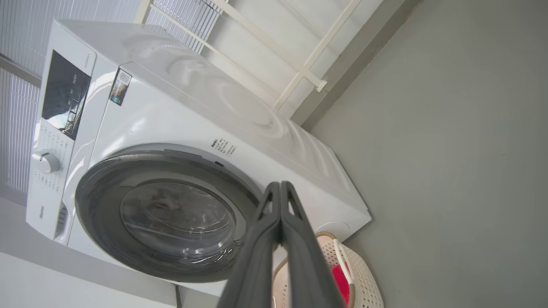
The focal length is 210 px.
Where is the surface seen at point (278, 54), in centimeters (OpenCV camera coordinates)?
(4.0, -50.6, 107.9)

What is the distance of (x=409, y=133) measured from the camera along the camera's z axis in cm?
64.4

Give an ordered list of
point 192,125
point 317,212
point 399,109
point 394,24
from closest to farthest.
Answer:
point 192,125
point 317,212
point 399,109
point 394,24

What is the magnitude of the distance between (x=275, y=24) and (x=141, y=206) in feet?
3.460

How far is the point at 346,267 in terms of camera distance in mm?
417

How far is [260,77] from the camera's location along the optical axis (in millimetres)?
1204

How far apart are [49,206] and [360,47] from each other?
135.4cm

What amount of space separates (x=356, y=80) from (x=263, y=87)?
1.668ft

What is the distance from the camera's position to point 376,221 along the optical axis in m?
0.581

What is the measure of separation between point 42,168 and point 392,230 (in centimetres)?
86.0

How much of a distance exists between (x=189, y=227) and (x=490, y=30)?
1.048 meters

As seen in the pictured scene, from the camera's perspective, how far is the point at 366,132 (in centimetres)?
81.7

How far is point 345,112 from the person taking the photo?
100.9 cm

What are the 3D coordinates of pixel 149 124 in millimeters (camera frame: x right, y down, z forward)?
(-242, -56, 414)

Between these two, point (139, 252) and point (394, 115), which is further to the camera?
point (394, 115)

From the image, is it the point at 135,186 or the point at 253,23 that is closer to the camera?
the point at 135,186

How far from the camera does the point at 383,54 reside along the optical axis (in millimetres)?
968

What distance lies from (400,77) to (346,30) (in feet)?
1.727

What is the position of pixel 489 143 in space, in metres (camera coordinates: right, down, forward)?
(0.475, -0.021, 0.434)

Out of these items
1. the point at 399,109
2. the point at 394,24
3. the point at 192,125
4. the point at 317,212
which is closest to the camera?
the point at 192,125

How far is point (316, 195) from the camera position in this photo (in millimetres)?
509

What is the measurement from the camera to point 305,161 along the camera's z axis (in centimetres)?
55.0

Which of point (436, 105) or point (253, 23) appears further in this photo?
point (253, 23)
